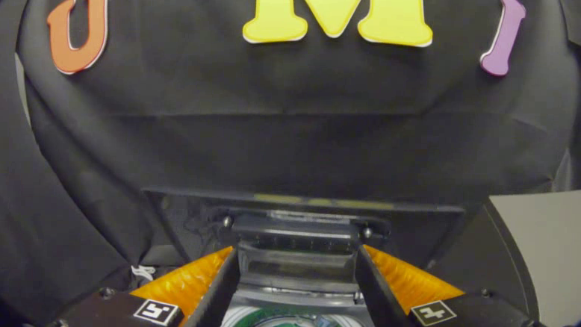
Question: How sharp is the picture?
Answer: Somewhat soft and grainy

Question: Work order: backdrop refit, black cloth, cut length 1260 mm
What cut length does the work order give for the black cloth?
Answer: 1260 mm

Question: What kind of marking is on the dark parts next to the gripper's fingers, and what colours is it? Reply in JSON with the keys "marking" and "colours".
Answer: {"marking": "square block-pattern tags", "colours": ["black", "white"]}

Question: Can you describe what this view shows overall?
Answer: A gripper with two fingers reaches in from the bottom edge, in front of a dark structure with a round-edged object partly in view below it. Behind is creased black material with large coloured letters along the top, some of them cut off by the frame.

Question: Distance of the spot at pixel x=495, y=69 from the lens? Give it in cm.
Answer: 41.5

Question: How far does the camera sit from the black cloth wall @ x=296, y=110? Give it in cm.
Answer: 51.4

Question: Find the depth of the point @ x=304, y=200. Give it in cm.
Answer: 24.1

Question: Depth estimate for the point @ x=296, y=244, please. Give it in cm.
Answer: 24.8

